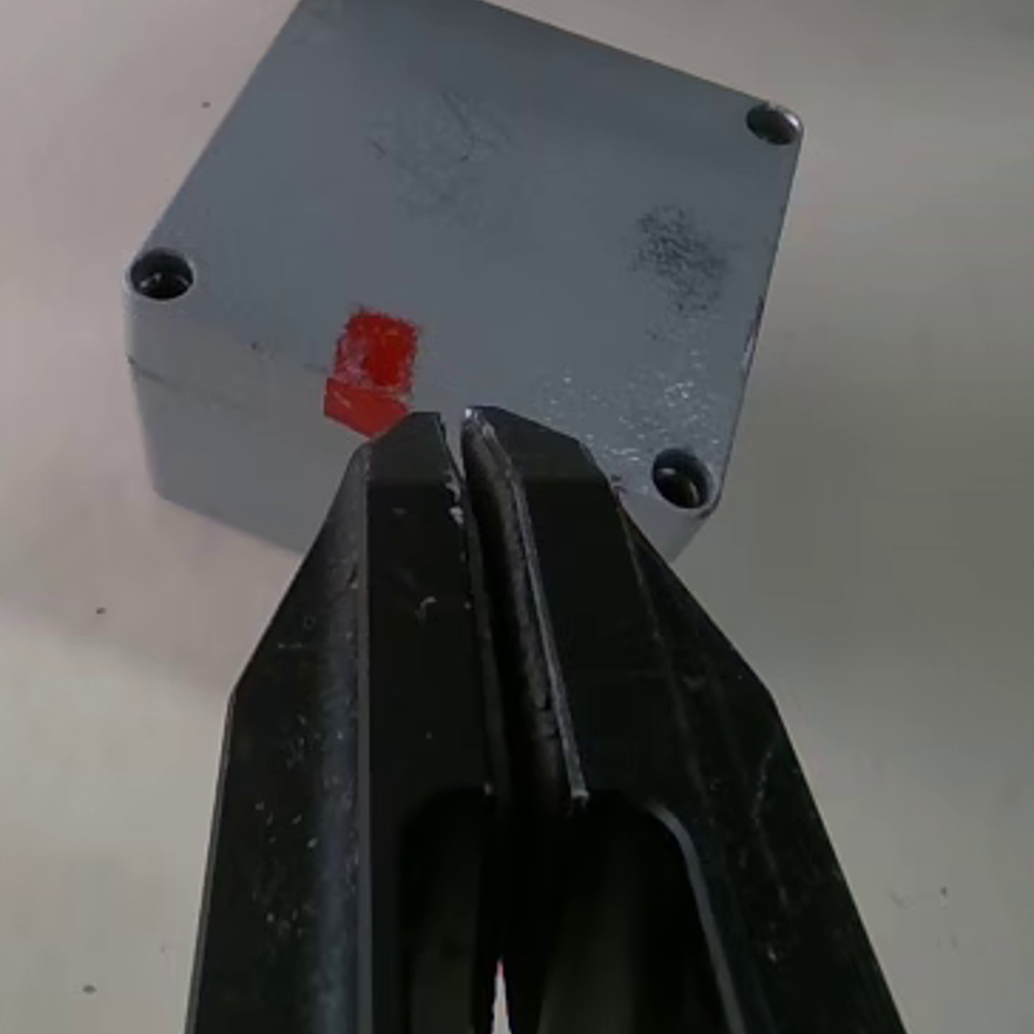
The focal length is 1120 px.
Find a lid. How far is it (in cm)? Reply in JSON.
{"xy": [475, 205], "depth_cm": 14.6}
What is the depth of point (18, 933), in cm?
14.6
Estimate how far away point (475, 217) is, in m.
0.145
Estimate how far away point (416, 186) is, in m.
0.147
